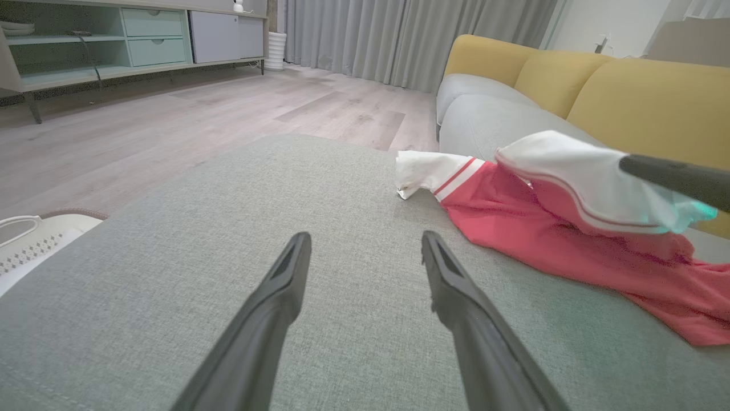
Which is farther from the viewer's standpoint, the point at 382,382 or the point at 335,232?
the point at 335,232

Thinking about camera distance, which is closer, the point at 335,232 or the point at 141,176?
the point at 335,232

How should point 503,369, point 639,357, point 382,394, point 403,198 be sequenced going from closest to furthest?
point 503,369
point 382,394
point 639,357
point 403,198

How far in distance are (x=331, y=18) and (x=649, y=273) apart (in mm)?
4029

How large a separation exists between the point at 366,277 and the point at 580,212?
0.18m

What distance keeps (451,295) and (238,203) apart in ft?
0.89

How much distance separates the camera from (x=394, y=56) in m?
3.38

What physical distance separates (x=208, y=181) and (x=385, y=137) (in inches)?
59.29

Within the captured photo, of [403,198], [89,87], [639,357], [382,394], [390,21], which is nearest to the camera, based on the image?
[382,394]

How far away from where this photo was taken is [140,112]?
1.43 metres

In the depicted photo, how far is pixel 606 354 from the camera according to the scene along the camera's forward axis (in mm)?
202

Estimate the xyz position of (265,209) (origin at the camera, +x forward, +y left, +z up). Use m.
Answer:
(0.289, 0.103, 0.009)

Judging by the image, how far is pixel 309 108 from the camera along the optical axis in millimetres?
2002

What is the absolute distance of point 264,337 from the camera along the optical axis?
66mm

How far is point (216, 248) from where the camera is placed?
239 millimetres

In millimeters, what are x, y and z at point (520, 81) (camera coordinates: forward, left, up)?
(2279, -1301, 1131)

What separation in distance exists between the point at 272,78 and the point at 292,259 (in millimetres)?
3035

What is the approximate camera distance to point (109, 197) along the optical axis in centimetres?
83.6

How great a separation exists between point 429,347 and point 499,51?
288.3 cm

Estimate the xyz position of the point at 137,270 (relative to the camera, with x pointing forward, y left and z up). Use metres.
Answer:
(0.214, 0.180, -0.042)

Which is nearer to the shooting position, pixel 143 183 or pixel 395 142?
pixel 143 183

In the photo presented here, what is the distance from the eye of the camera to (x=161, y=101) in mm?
1621

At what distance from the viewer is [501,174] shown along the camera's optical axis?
0.29 meters
